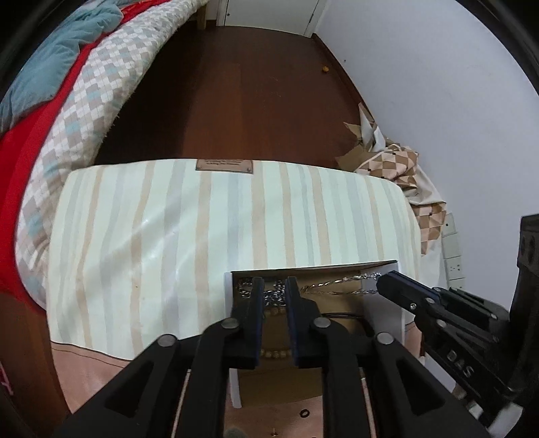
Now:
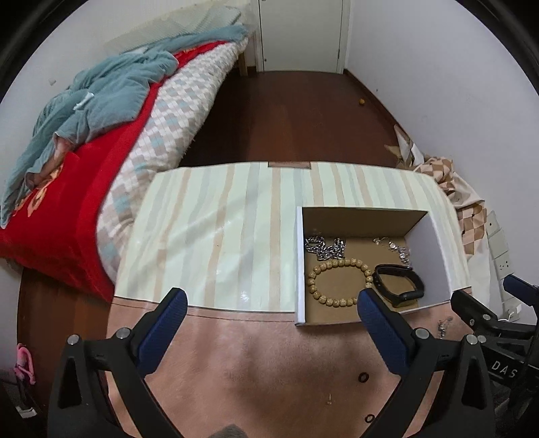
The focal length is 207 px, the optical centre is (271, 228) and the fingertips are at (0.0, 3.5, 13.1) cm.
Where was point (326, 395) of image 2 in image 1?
[269, 428]
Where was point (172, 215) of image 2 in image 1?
[85, 237]
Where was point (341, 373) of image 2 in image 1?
[282, 412]
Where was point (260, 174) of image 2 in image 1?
[185, 181]
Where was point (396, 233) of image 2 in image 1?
[352, 269]
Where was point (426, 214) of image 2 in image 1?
[393, 262]
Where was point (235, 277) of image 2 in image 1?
[160, 326]
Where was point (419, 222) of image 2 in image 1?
[382, 266]
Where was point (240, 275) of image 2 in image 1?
[165, 323]
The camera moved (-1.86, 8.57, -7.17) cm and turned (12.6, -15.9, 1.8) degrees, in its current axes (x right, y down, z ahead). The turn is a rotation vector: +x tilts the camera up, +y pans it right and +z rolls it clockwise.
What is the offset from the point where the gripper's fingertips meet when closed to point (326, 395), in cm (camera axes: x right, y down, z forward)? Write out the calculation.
Same point in image 1: (269, 428)
Lens distortion: too large to triangulate
Depth: about 17.1 cm
Right of the camera: about 6.2 cm
Down from the camera: about 18.8 cm
From the fingertips = (right, down, depth) - fingertips = (6.2, 18.8, 17.1) - (0.0, 3.5, 13.1) = (6.2, 15.3, 4.0) cm
Between the fingers? no
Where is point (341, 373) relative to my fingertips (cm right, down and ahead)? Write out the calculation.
Same point in image 1: (282, 412)
Lens distortion: too large to triangulate
Depth: about 18.3 cm
Right of the camera: about 8.0 cm
Down from the camera: about 16.5 cm
From the fingertips = (right, down, depth) - fingertips = (8.0, 16.5, 18.3) - (0.0, 3.5, 13.1) = (8.0, 13.0, 5.2) cm
Between the fingers? no
